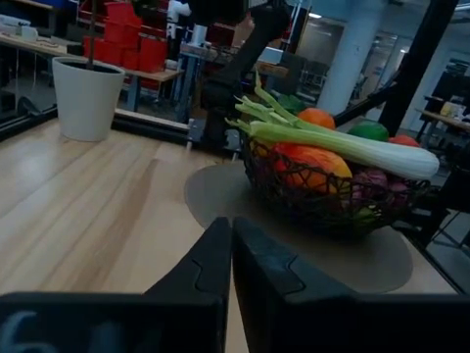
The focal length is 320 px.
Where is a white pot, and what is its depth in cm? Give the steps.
Position in the image: (89, 98)
Endpoints: (56, 94), (115, 106)
Size in the image = sqrt((115 - 56)^2 + (106 - 94)^2) = 60 px
Actual size: about 10.8 cm
Distance = focal length * actual size / size in the image = 320 * 10.8 / 60 = 57.6 cm
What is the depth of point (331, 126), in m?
0.520
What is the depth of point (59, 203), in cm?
41.0
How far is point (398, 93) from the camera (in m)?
0.667
